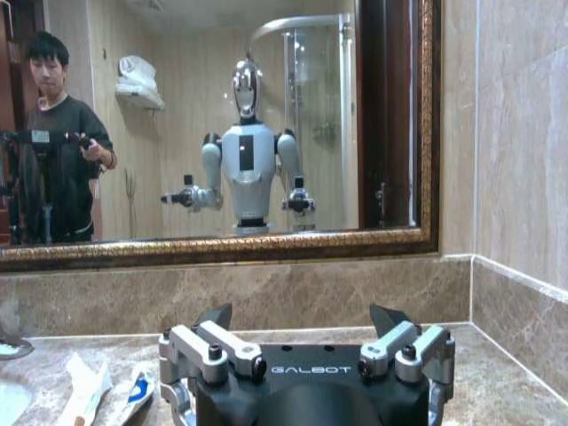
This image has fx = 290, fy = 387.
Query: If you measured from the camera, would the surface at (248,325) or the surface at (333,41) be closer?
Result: the surface at (248,325)
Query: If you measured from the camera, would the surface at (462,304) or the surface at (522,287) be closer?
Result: the surface at (522,287)
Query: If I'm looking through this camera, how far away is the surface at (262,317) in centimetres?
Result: 60.8 cm
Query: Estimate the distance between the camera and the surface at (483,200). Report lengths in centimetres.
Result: 59.9 cm
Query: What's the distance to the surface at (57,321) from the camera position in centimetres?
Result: 62.8 cm
